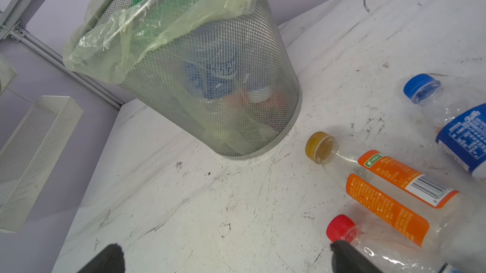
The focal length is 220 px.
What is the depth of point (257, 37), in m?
0.264
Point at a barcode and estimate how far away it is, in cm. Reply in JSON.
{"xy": [423, 186], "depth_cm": 20.0}
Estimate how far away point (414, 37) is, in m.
0.338
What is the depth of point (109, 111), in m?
0.871
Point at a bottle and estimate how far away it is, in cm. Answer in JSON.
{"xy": [423, 208], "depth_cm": 19.1}
